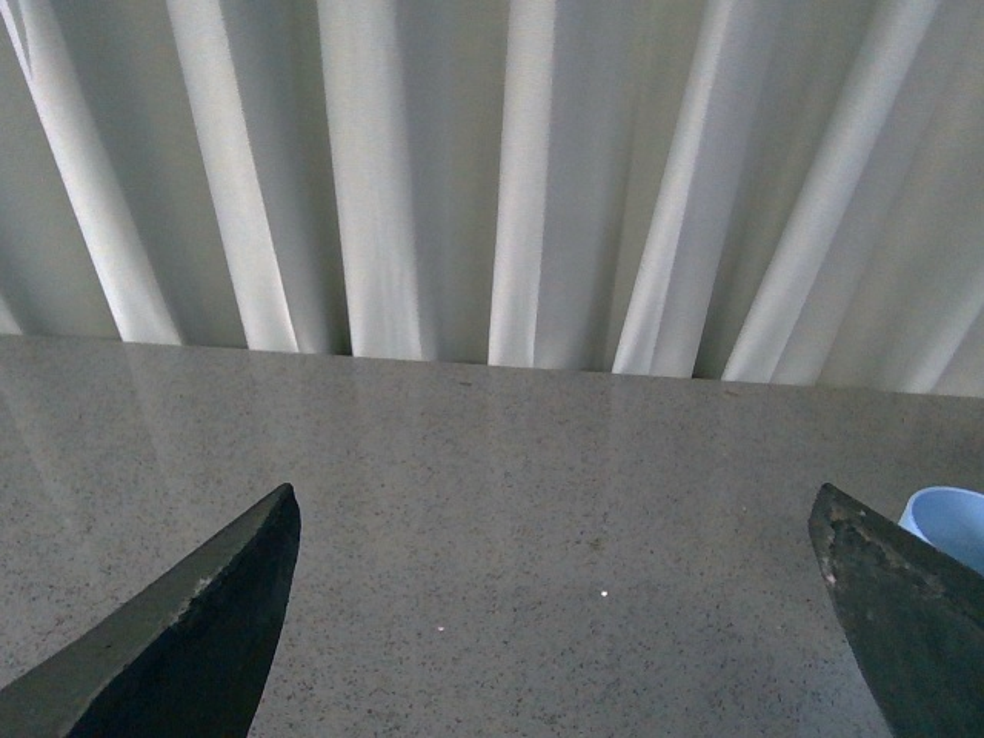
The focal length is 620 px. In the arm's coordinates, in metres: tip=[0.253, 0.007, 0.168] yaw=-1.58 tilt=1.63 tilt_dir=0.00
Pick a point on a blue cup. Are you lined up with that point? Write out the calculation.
Blue cup: at (944, 515)
Going straight down, the gripper lands: below the picture
Gap right in the picture ≈ 0.272 m
Gap up in the picture ≈ 0.212 m
Picture right, in the arm's axes = (cos(yaw), sin(yaw)) = (cos(-1.58), sin(-1.58)) = (-0.009, -1.000)
Picture up, in the arm's axes = (-sin(yaw), cos(yaw)) = (1.000, -0.009)
Move = gap right × picture right + gap up × picture up = 0.272 × (-0.009, -1.000) + 0.212 × (1.000, -0.009) = (0.210, -0.274) m
Target = tip + move = (0.253, 0.007) + (0.210, -0.274) = (0.463, -0.267) m
Distance to move = √(0.210² + (-0.274)²) = 0.345 m
Lined up (within 0.02 m)? 0.345 ≥ 0.02, so no
